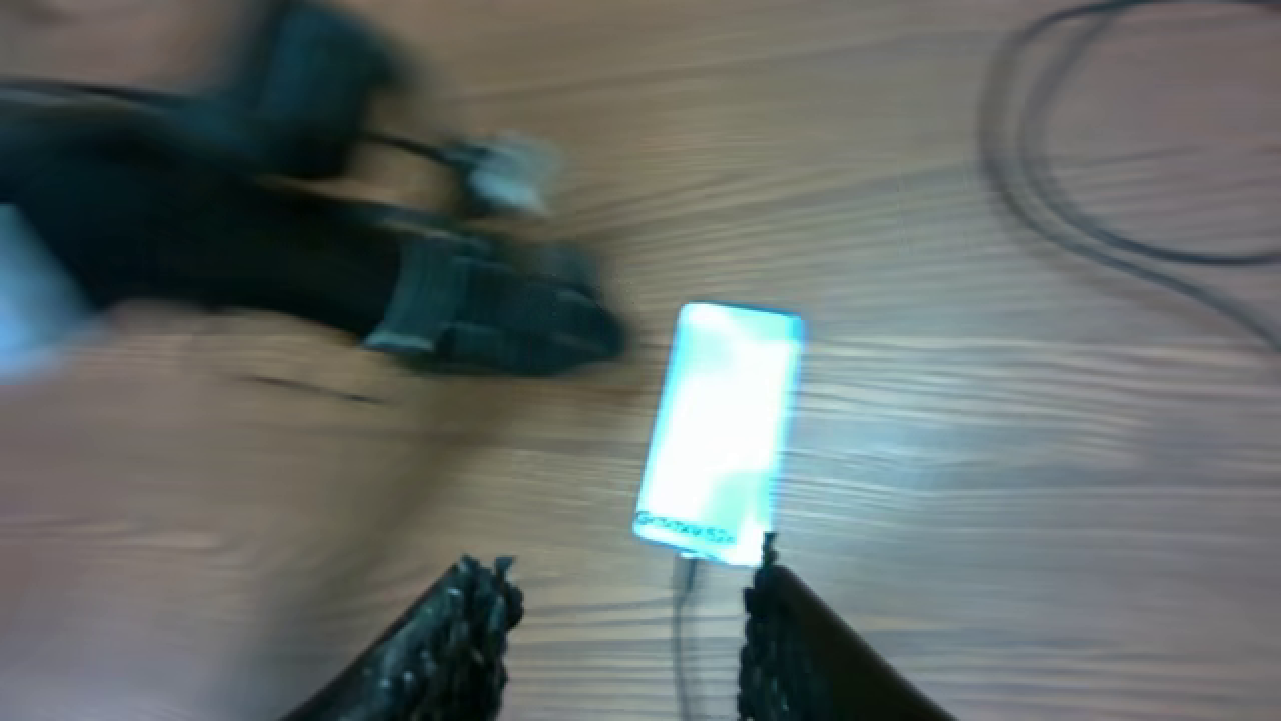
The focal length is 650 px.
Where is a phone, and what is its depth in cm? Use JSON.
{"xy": [705, 503], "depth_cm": 40.5}
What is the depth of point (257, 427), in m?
0.522
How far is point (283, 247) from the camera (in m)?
0.252
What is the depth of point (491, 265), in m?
0.320
